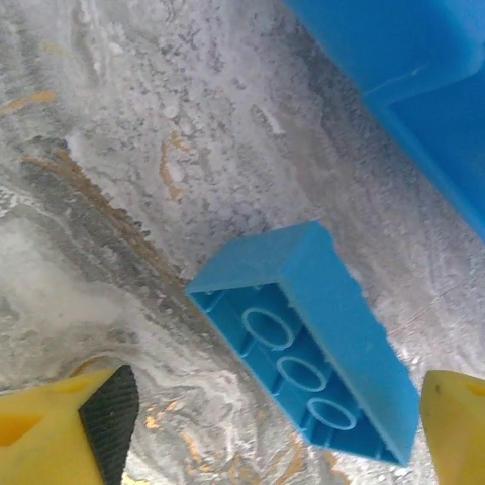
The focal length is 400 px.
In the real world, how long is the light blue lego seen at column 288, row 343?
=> Approx. 2.7 inches.
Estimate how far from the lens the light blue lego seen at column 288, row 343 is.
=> Approx. 3.5 inches.
